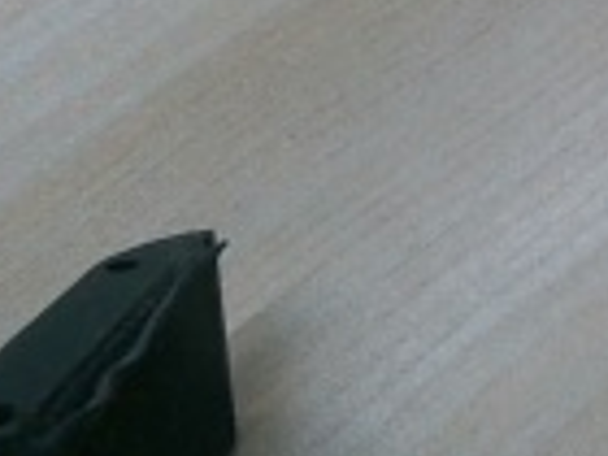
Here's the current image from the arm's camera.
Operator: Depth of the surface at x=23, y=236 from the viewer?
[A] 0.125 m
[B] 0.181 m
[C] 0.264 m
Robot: [A] 0.125 m
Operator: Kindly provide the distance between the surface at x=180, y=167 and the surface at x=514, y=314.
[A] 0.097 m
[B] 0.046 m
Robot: [B] 0.046 m
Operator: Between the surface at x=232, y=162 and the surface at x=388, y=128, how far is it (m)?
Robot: 0.020 m
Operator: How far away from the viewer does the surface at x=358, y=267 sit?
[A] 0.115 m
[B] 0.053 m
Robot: [A] 0.115 m
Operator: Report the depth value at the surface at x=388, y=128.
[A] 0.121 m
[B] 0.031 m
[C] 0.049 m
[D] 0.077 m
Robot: [A] 0.121 m
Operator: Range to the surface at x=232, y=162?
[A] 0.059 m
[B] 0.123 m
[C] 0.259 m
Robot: [B] 0.123 m
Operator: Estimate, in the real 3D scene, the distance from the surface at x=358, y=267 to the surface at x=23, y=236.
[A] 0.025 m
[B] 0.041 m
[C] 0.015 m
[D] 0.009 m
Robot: [B] 0.041 m
